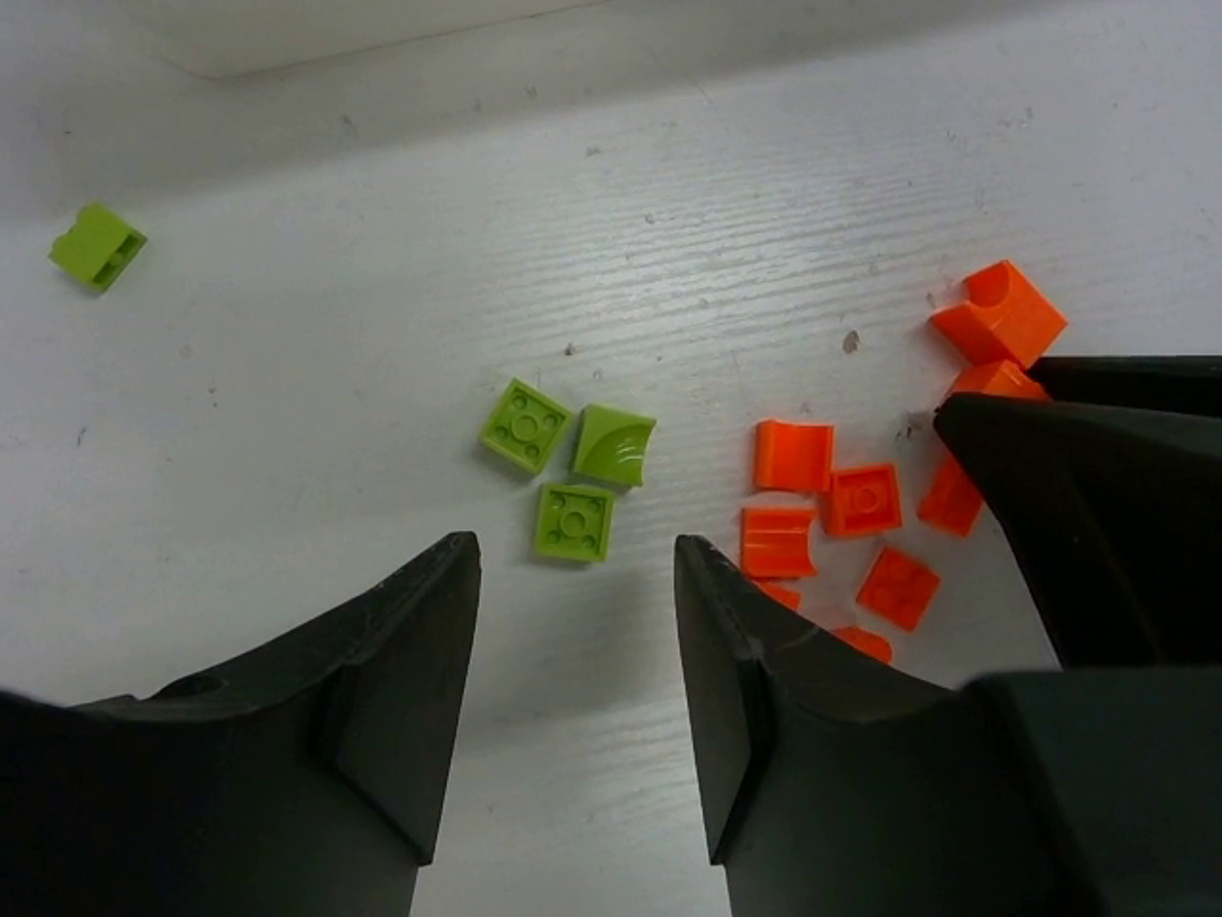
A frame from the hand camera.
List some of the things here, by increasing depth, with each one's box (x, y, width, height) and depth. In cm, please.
green toy brick: [50, 203, 97, 89], 15.8 cm
green toy brick: [481, 380, 90, 94], 16.5 cm
green toy brick: [535, 483, 80, 79], 16.7 cm
green toy brick: [573, 405, 84, 82], 16.8 cm
orange toy brick: [930, 262, 137, 107], 17.6 cm
orange toy brick: [754, 420, 80, 73], 17.8 cm
orange toy brick: [741, 508, 76, 71], 17.9 cm
orange toy brick: [825, 464, 78, 73], 18.1 cm
orange toy brick: [857, 546, 82, 86], 18.5 cm

